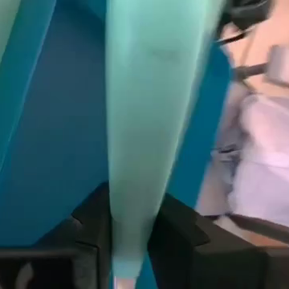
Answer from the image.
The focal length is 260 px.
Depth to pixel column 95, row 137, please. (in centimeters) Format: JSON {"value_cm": 22.7}
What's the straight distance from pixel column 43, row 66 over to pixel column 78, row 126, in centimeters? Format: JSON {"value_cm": 5.6}
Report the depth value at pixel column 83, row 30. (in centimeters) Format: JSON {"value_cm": 20.0}
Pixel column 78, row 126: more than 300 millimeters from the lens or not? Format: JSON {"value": false}
